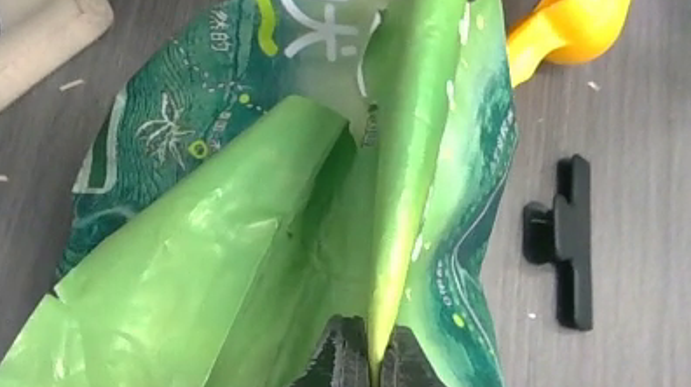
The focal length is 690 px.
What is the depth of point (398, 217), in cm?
13.1
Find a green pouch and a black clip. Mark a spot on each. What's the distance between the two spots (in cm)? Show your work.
Green pouch: at (297, 169), depth ≈ 16.6 cm
Black clip: at (555, 232), depth ≈ 36.2 cm
Difference across the image ≈ 11.1 cm
Depth difference = 36.2 − 16.6 = 19.6 cm
Straight-line distance = √(difference across the image² + depth difference²) = √(11.1² + 19.6²) = 22.5 cm
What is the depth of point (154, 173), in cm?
20.1
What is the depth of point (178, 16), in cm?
31.9
